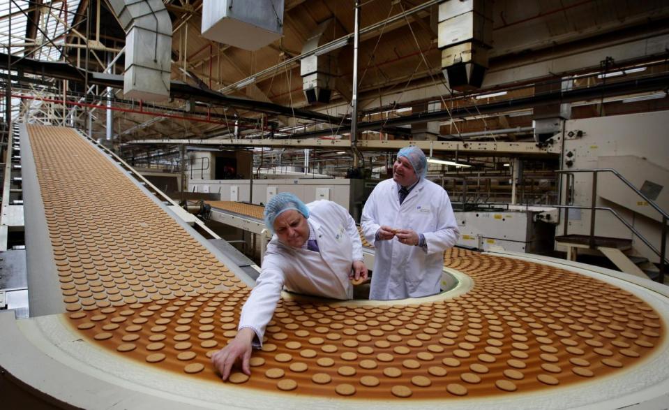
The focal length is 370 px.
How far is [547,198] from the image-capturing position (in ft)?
33.6

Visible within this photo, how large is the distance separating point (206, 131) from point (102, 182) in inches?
407

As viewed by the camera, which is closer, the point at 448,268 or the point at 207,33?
the point at 448,268

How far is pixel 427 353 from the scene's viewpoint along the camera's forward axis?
3.22 ft

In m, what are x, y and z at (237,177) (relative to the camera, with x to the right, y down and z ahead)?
(-2.39, -0.67, 9.08)

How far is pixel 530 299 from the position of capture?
1487 mm

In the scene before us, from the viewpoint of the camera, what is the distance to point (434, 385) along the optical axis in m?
0.83

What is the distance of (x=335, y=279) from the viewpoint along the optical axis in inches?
56.4

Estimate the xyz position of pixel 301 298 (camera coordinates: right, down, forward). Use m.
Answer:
(-0.13, 0.37, 1.47)

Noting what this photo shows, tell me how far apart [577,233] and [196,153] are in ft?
30.0

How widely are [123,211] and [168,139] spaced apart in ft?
28.2

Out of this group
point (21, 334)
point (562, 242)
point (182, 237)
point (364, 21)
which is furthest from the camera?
point (364, 21)

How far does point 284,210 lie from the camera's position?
1.27 metres

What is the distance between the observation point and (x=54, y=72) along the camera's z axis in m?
5.73

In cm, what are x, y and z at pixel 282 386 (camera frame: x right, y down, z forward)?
(-11, 40, 81)

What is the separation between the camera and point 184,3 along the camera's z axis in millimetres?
6180

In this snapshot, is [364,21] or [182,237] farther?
[364,21]

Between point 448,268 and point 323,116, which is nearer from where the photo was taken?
point 448,268

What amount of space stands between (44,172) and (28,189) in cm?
46

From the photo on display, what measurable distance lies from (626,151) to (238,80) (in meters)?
7.25

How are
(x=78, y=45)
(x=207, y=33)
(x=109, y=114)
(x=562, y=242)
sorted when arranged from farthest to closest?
1. (x=109, y=114)
2. (x=78, y=45)
3. (x=562, y=242)
4. (x=207, y=33)

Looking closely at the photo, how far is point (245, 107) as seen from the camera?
7070mm

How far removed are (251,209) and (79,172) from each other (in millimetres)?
2571
